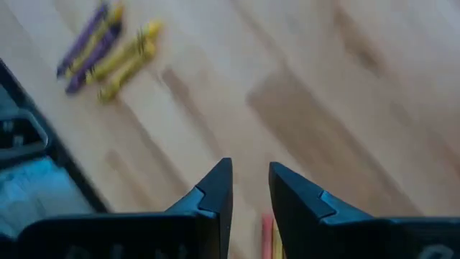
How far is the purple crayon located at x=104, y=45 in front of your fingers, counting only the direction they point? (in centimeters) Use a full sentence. The forward distance from the fingertips along the gripper's axis to the purple crayon located at x=104, y=45 is 12.4 cm.
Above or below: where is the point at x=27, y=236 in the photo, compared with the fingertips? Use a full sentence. The point at x=27, y=236 appears below the fingertips in the photo.
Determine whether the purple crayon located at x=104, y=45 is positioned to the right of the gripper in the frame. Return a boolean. False
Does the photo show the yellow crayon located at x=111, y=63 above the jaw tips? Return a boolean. True.
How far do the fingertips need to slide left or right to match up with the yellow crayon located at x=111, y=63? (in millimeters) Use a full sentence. To be in line with the yellow crayon located at x=111, y=63, the fingertips should slide 121 mm left.
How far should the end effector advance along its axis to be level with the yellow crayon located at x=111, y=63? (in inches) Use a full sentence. In the pointing direction, the distance still to close between the jaws and the yellow crayon located at x=111, y=63 is 4.7 in.
